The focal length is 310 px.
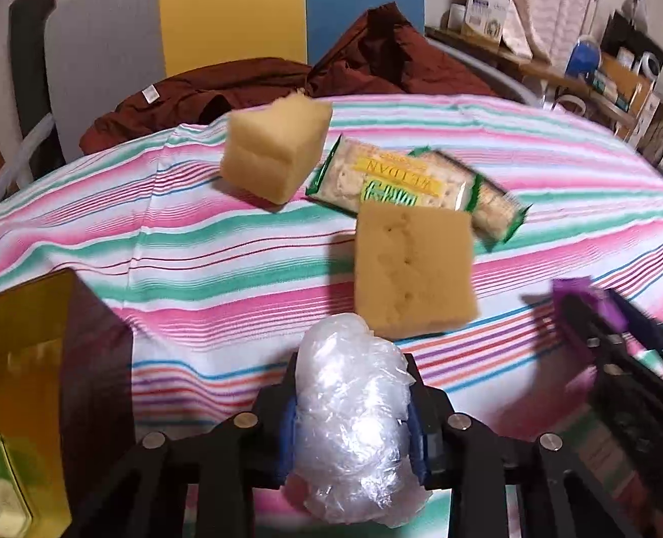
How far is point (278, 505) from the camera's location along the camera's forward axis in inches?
3.85

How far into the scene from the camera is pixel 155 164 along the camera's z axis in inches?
9.40

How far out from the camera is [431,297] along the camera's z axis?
0.433 ft

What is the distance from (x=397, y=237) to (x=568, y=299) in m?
0.108

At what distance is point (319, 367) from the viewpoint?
0.095 meters

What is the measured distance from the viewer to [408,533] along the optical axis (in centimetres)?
8.8

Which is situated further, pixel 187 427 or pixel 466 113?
pixel 466 113

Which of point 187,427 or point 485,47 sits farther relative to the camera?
point 485,47

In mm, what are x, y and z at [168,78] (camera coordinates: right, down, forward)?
(-427, -492, 606)

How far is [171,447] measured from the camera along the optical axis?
0.064 meters

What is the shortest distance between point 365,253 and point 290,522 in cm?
12.4

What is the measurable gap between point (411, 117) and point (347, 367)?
30.7 cm

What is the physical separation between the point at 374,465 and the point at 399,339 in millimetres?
80

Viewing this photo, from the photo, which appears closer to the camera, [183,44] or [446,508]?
[446,508]

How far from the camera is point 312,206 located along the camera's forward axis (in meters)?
0.204

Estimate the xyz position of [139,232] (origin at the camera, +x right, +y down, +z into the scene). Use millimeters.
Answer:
(-136, -27, 188)

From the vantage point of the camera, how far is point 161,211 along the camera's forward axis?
203mm

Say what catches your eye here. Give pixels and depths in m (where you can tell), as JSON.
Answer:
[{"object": "crumpled clear plastic ball", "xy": [352, 427]}, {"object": "striped cloth", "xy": [200, 250], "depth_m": 0.183}, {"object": "gold box", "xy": [8, 382]}]
